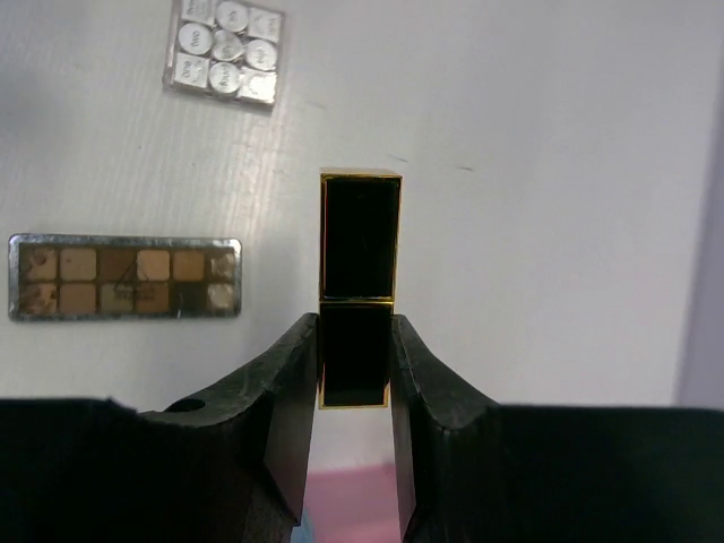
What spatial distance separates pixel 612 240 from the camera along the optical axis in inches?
15.61

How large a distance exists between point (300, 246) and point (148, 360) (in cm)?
12.3

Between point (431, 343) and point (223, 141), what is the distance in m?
0.209

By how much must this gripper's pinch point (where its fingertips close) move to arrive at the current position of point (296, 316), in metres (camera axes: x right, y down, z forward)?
(-0.047, 0.014, 0.162)

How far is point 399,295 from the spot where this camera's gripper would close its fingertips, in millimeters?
187

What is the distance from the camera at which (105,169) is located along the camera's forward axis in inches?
10.77

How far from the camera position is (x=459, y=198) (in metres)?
0.349

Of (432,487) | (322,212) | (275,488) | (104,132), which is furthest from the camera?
(104,132)

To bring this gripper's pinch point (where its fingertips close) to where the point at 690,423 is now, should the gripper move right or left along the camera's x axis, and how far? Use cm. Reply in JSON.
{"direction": "right", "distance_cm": 3.0}

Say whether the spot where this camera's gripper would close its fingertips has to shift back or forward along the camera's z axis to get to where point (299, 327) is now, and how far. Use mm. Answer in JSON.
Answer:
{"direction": "back", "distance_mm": 20}

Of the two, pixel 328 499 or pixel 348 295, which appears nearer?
pixel 348 295

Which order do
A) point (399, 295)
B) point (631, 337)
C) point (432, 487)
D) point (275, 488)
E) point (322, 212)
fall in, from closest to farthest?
1. point (432, 487)
2. point (275, 488)
3. point (322, 212)
4. point (399, 295)
5. point (631, 337)

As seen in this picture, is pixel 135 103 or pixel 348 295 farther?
pixel 135 103

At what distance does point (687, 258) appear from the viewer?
16.73 inches

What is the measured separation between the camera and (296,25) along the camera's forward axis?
0.308 meters

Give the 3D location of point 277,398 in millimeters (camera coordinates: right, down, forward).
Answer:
(-17, 24, 81)

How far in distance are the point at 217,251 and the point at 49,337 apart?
0.364 feet

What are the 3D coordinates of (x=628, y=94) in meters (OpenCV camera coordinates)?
(0.234, -0.158, 0.401)

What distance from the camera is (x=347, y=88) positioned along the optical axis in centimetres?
32.1

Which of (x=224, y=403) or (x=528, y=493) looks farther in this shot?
(x=224, y=403)

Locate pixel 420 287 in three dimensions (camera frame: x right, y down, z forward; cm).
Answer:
(3.7, 1.5, 34.0)

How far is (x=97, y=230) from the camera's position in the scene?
0.272 m

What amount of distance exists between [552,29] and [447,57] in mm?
107

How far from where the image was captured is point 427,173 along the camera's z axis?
0.340 metres

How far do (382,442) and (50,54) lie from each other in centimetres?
33.5

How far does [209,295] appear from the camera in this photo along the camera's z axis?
28.9cm

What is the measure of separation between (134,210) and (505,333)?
287 mm
